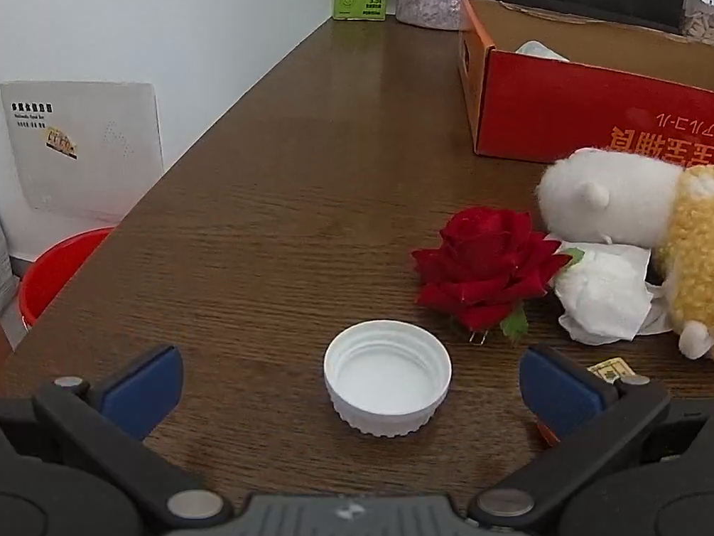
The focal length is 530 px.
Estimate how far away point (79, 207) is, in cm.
111.9
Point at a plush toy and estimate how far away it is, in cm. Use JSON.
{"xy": [705, 247], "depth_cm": 18.0}
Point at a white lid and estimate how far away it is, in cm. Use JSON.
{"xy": [387, 387], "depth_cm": 16.5}
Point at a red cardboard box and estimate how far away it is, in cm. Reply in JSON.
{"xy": [626, 119], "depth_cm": 30.8}
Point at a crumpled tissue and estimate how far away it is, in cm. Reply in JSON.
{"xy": [606, 289], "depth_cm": 19.1}
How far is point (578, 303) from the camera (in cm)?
19.2
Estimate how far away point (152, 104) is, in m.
0.951
